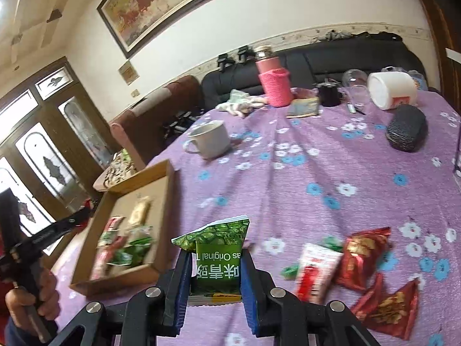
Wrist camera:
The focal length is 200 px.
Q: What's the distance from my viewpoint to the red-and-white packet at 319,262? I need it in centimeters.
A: About 15.5cm
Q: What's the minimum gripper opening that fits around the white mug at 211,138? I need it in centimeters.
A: About 9.9cm
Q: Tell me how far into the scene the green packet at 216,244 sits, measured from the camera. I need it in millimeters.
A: About 113mm
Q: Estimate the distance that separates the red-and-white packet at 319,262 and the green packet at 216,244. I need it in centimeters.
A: About 10.7cm
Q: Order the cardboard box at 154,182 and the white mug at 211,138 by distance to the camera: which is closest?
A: The white mug
